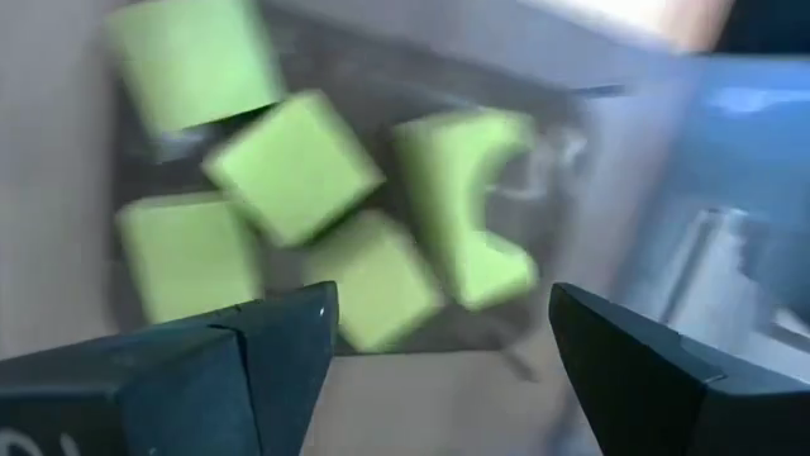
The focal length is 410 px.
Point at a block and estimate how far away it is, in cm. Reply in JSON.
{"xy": [294, 169], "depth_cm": 11.5}
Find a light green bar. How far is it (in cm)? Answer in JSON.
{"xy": [195, 276], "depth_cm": 11.9}
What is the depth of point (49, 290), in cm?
12.1
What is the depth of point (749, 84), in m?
0.200
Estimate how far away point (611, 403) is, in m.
0.080
